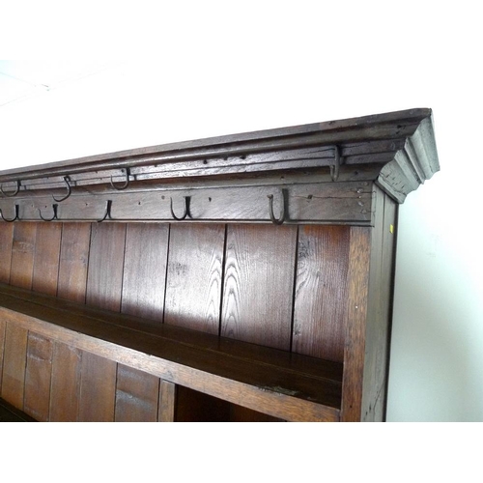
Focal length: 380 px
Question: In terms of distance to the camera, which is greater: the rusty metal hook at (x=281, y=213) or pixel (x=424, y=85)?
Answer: Looks like pixel (x=424, y=85).

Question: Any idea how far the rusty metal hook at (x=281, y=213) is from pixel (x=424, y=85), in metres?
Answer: Around 0.440 m.

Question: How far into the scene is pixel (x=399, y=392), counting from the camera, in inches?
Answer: Depth: 31.4 in.

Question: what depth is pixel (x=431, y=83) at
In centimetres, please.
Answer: Pixel (x=431, y=83) sits about 78.5 cm away.

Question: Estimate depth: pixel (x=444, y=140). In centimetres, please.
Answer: Roughly 77.0 cm from the viewpoint.

